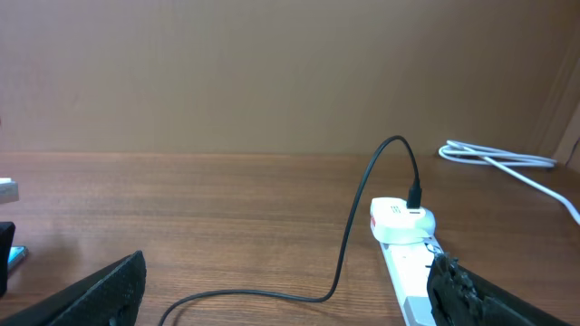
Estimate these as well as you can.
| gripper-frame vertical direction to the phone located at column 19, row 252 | down |
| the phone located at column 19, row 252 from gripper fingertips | 42 cm |
